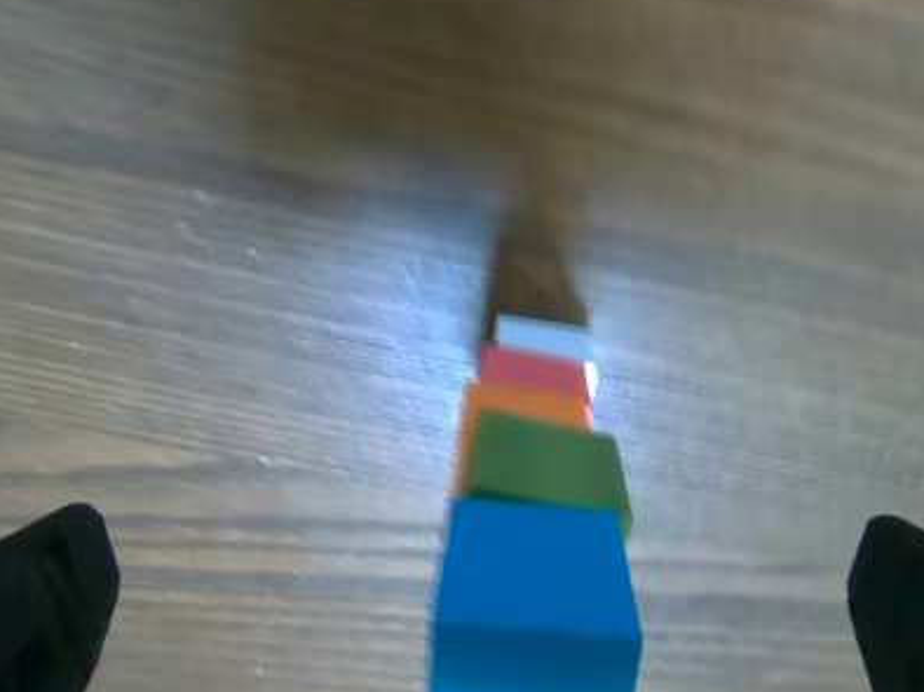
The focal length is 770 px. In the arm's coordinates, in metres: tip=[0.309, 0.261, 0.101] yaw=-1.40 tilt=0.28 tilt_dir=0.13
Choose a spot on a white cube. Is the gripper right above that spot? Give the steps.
White cube: pixel (545, 334)
Spot straight below the gripper: (500, 388)
Error right in the image ≈ 0.010 m
Error up in the image ≈ -0.011 m (as if seen from straight overhead; perspective puts the point's pixel above the landing spot)
Image right, in the arm's axes = (cos(yaw), sin(yaw)) = (cos(-1.40), sin(-1.40)) = (0.170, -0.985)
Image up, in the arm's axes = (-sin(yaw), cos(yaw)) = (0.985, 0.170)
Move = error right × image right + error up × image up = 0.010 × (0.170, -0.985) + (-0.011) × (0.985, 0.170) = (-0.009, -0.012) m
Goal = tip + move = (0.309, 0.261) + (-0.009, -0.012) = (0.300, 0.249) m
Distance to move = √((-0.009)² + (-0.012)²) = 0.015 m
Lined up (within 0.02 m)? 0.015 < 0.02, so yes
